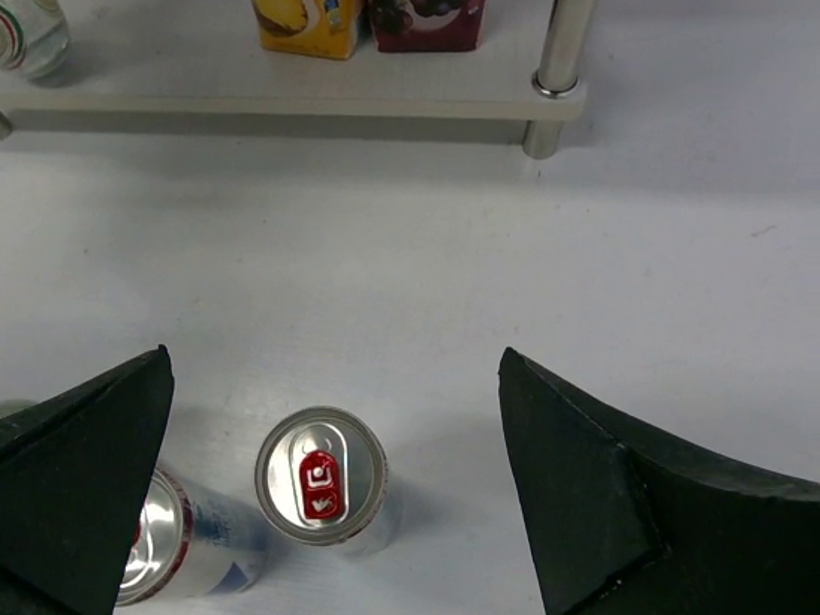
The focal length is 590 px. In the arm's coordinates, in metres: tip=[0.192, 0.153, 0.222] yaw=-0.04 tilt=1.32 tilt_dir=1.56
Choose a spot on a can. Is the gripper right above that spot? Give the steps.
Can: at (322, 488)
Where the gripper would land: (372, 441)
Gap right in the picture ≈ -0.019 m
Gap up in the picture ≈ -0.018 m
Picture right, in the arm's axes = (cos(yaw), sin(yaw)) = (cos(-0.04), sin(-0.04)) = (0.999, -0.040)
Picture up, in the arm's axes = (-sin(yaw), cos(yaw)) = (0.040, 0.999)
Move = gap right × picture right + gap up × picture up = -0.019 × (0.999, -0.040) + (-0.018) × (0.040, 0.999) = (-0.020, -0.017) m
New position = tip + move = (0.192, 0.153) + (-0.020, -0.017) = (0.172, 0.136) m
Length of the move = √((-0.020)² + (-0.017)²) = 0.026 m
Lined up (within 0.02 m)? 0.026 ≥ 0.02, so no
